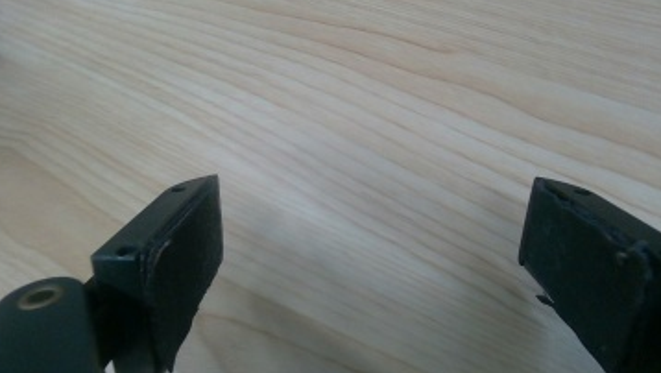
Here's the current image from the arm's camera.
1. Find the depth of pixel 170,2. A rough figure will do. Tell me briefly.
Estimated at 19 cm.
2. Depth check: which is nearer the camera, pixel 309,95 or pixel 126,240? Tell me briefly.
Pixel 126,240.
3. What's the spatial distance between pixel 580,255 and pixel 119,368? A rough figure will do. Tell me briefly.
Roughly 9 cm in a straight line.
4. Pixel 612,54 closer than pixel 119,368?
no
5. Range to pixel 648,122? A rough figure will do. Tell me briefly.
Somewhere near 13 cm.
